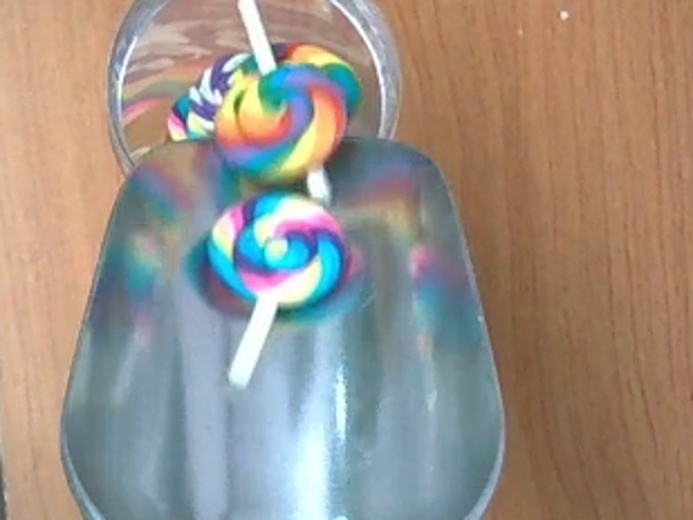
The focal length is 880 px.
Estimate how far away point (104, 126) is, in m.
0.30
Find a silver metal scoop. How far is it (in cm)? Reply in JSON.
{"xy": [342, 476], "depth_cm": 11.1}
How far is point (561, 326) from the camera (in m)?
0.30
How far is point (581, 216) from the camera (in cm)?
30.5
